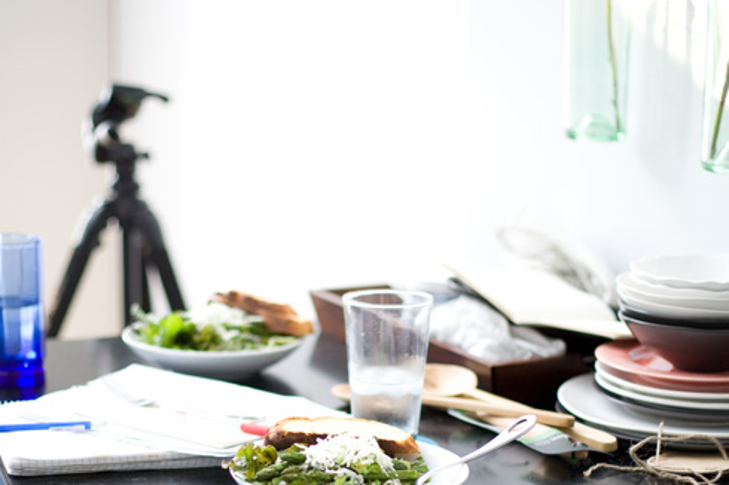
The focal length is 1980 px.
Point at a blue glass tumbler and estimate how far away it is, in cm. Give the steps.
Position in the image: (12, 310)
Endpoints: (9, 234), (15, 387)
Span in the image = √((15 - 9)² + (387 - 234)²) = 153 px
True span ≈ 15.0 cm
Depth = focal length · true span / span in the image = 1980 · 15.0 / 153 = 194.1 cm
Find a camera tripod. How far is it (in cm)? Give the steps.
Position in the image: (119, 213)
Endpoints: (122, 85), (125, 323)
Span in the image = √((125 - 122)² + (323 - 85)²) = 238 px
True span ≈ 32.5 cm
Depth = focal length · true span / span in the image = 1980 · 32.5 / 238 = 270.4 cm
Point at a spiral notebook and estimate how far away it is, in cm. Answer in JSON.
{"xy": [137, 423], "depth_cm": 178.5}
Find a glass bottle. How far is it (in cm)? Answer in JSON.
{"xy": [598, 43], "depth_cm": 211.5}
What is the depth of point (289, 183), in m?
2.974
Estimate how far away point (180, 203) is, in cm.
341.6
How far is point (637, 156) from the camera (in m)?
2.133
